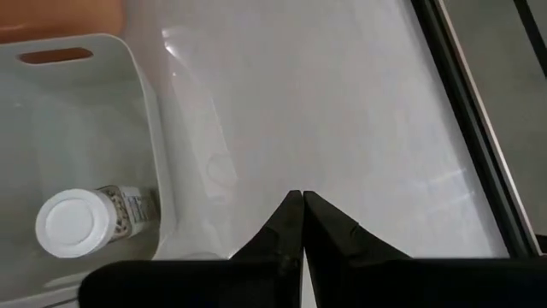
The surface at [218, 62] lies at roughly 32.1cm from the camera.
The z-distance from the camera to the surface at [318, 219] is 7.9cm.
The distance from the surface at [370, 135] to the surface at [218, 62] is 19.8cm.
From the viewpoint of this photo, the surface at [448, 182] is 33.5cm away.
The distance between the lens and the surface at [57, 158] is 28.4cm.
The surface at [453, 237] lies at roughly 32.7cm from the camera.
